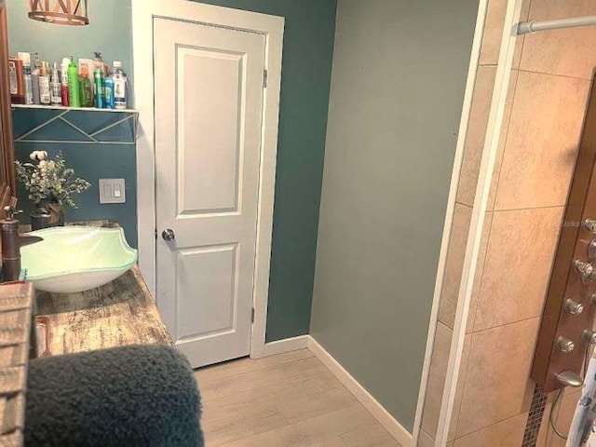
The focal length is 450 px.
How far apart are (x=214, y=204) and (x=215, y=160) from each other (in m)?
0.25

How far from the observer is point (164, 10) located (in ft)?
7.06

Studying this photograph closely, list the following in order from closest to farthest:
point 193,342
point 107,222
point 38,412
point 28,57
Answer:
point 38,412 < point 28,57 < point 107,222 < point 193,342

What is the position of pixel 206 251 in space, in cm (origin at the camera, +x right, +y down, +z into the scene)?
(-54, 17, 262)

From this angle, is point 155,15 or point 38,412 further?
point 155,15

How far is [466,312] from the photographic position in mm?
1755

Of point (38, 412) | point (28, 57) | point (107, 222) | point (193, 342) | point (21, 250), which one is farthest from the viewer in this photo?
point (193, 342)

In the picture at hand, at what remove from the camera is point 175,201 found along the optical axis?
2447mm

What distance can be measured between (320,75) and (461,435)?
202 cm

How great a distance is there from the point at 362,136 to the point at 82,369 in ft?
7.04

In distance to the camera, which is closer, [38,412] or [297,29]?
[38,412]

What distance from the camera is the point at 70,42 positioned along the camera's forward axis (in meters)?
2.01

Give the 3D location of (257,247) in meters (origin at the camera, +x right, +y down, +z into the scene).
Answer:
(-0.25, 0.15, 2.75)

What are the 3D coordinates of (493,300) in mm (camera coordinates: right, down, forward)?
(799, 315, 1832)

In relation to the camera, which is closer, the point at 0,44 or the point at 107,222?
the point at 0,44

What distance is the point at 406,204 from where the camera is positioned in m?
2.18

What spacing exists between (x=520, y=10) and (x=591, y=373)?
1.25 meters

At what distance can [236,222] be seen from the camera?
2652 mm

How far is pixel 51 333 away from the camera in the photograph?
1262mm

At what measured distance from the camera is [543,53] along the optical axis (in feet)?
5.32

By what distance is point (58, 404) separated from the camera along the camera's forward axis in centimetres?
44

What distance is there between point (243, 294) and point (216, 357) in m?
0.43

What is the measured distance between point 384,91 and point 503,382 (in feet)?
4.90
